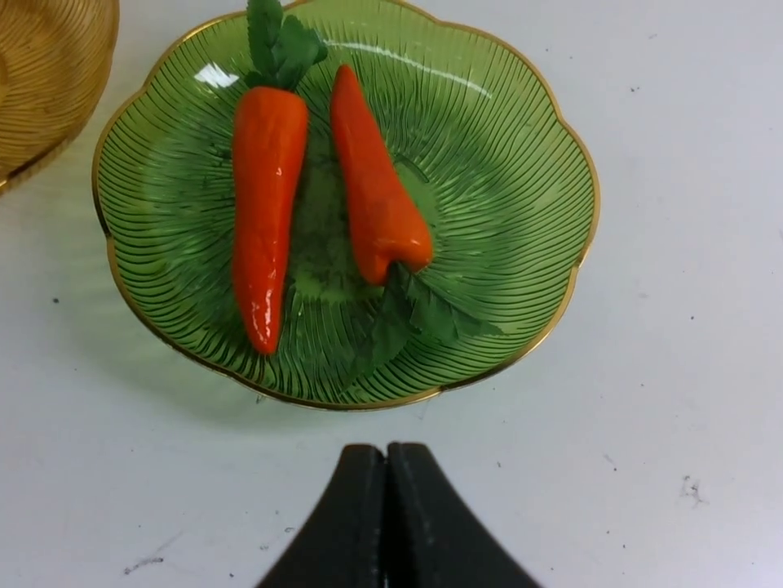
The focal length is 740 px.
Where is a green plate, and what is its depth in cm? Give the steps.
Position in the image: (515, 189)
Opposite edges: (116, 113), (573, 290)
Apparent size = √((573 − 116)² + (290 − 113)²) = 490 px
Physical size ≈ 24.5 cm
Depth = focal length × physical size / apparent size = 740 × 24.5 / 490 = 37.0 cm
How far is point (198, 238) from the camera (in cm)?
39.0
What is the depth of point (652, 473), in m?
0.35
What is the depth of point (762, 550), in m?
0.34
